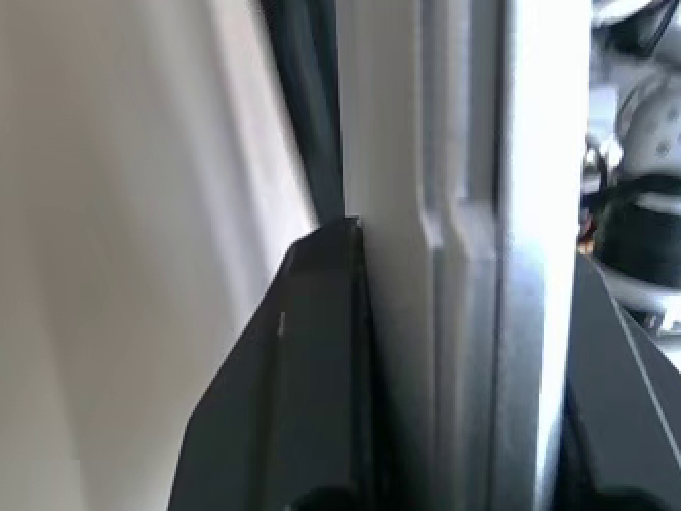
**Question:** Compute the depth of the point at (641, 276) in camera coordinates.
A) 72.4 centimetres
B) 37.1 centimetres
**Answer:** B

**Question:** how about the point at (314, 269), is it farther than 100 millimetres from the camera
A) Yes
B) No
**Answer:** B

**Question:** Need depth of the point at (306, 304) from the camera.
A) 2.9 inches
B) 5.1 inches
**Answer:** A

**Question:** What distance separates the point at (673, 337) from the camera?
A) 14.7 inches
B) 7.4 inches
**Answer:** A

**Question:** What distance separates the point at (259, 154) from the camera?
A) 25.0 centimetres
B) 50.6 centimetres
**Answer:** A

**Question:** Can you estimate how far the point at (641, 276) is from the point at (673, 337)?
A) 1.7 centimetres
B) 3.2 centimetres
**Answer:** B

